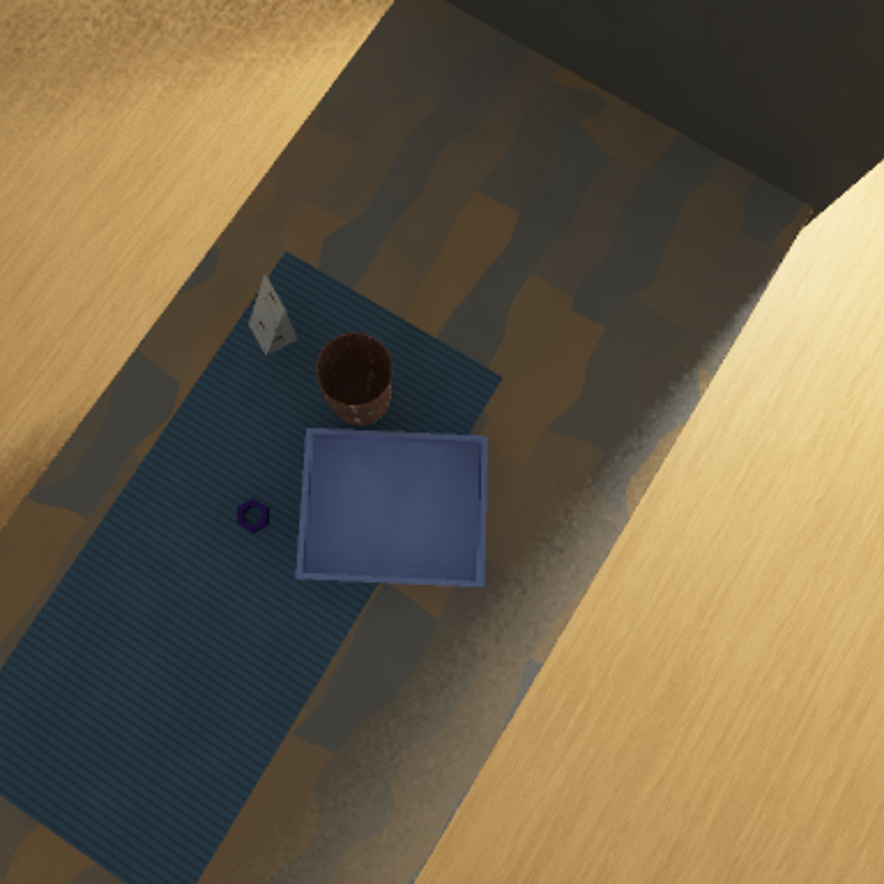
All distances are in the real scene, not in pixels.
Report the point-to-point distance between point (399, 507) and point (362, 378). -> 153 mm
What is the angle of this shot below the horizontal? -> 79 deg
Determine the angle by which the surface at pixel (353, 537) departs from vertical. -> 90 deg
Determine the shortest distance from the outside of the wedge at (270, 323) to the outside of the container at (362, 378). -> 61 mm
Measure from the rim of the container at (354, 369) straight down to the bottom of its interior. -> 106 mm
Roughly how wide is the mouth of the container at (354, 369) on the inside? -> 73 mm
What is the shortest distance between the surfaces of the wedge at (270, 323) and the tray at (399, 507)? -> 103 mm
